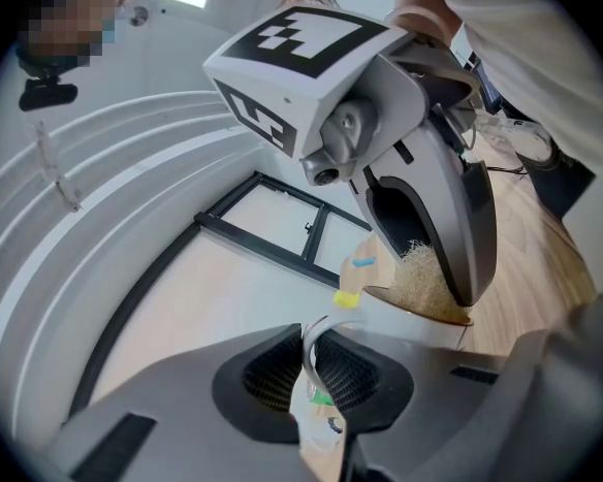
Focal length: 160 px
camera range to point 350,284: 0.623 m
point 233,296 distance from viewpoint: 0.867 m
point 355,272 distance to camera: 0.622 m
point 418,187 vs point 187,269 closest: point 418,187
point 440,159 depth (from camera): 0.052 m
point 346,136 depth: 0.080 m
